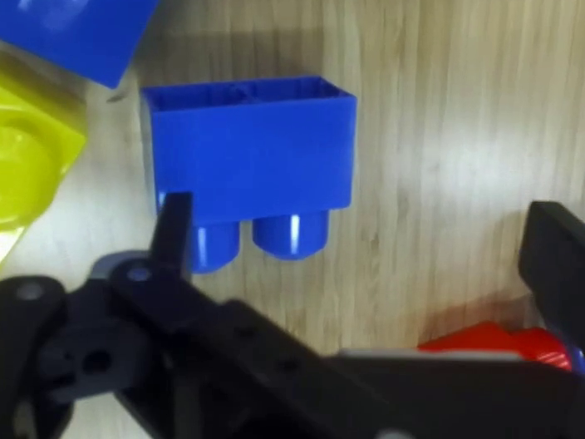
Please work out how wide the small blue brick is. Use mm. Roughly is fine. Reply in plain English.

It's about 61 mm across.

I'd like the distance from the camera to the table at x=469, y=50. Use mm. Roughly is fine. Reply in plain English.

226 mm or so.

